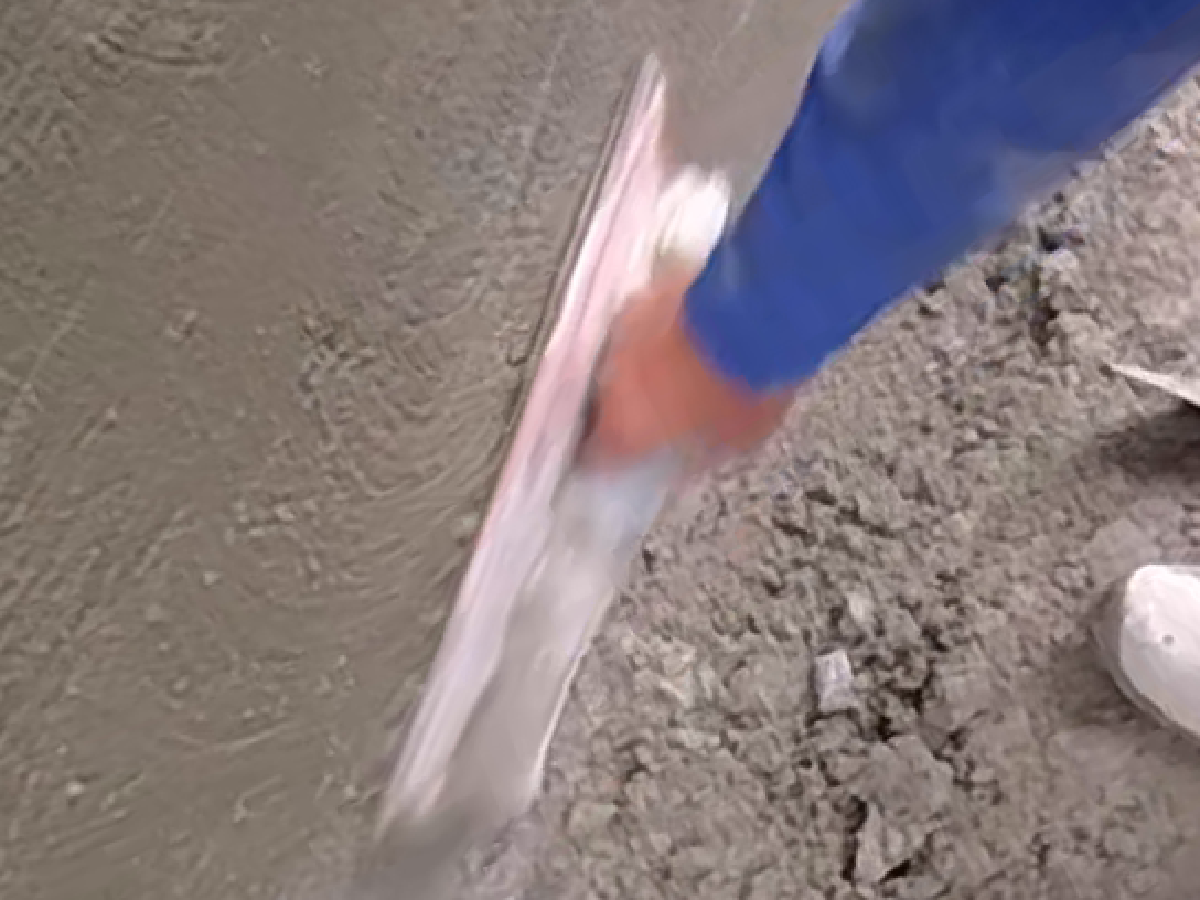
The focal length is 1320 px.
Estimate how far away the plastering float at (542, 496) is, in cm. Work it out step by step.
Opposite edges: (659, 60), (395, 837)
True size ≈ 35.1 cm
Size in pixels = √((659 - 395)² + (837 - 60)²) = 821 px
Depth = focal length · true size / size in pixels = 1320 · 35.1 / 821 = 56.4 cm
